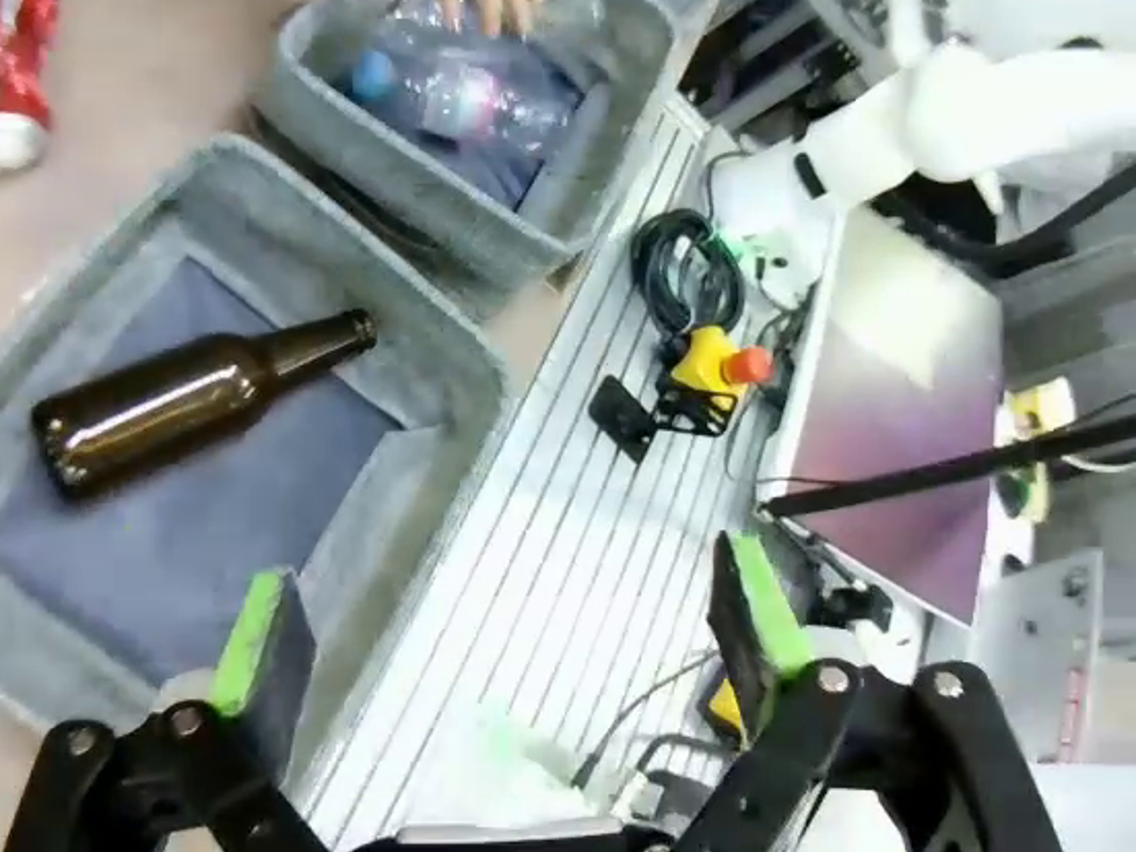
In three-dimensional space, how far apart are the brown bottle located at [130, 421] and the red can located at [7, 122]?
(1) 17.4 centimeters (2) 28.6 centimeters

1

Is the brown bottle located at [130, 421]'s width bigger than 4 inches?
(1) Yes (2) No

2

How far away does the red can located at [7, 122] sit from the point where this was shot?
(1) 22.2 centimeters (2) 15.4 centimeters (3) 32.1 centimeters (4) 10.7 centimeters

3

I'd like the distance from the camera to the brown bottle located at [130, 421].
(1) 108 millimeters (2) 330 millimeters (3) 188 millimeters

2

